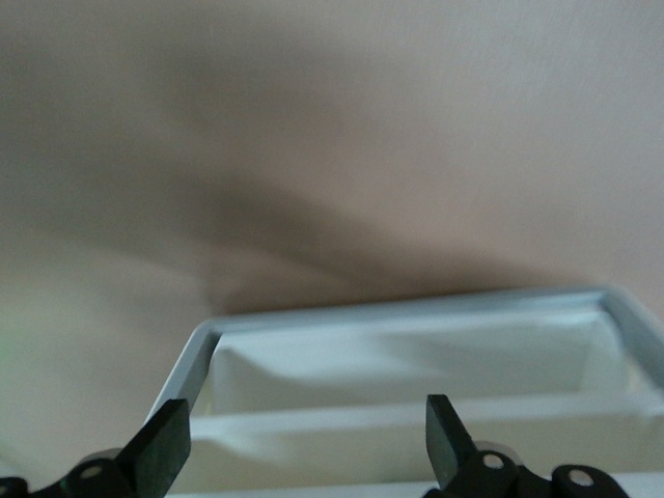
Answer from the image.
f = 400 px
Prompt: How far apart are pixel [605, 68] and the cream drawer fronts near [415, 432] in real space, point to point, in cm?
Response: 20.0 cm

Prompt: Tell me which of pixel [118, 274] and pixel [605, 68] is more distant from the lens.
Response: pixel [118, 274]

Prompt: Which would the camera see as farther away: the cream drawer fronts near [415, 432] or pixel [129, 407]?
Response: pixel [129, 407]

Prompt: Checking: how far is pixel [514, 438] from my camera right now, in cm?
Response: 19.9 cm

